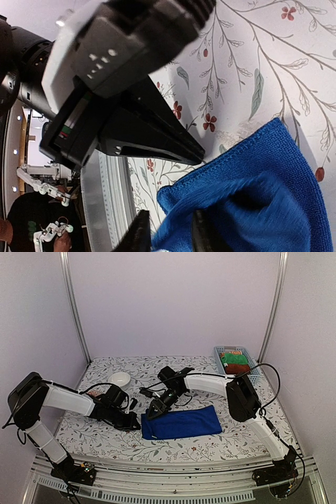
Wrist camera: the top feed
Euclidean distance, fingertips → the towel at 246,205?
1.9 inches.
